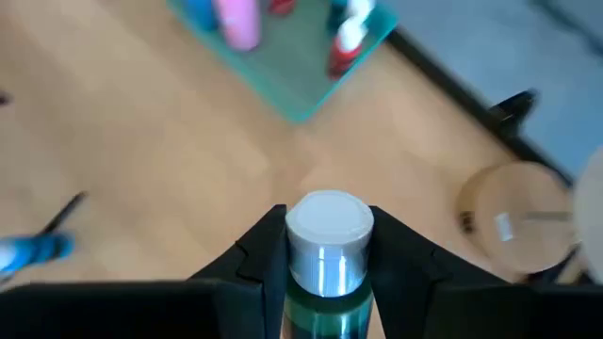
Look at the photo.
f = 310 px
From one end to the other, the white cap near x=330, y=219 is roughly 32 mm.
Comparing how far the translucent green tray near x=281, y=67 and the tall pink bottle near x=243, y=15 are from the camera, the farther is the translucent green tray.
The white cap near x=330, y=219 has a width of 22 mm.
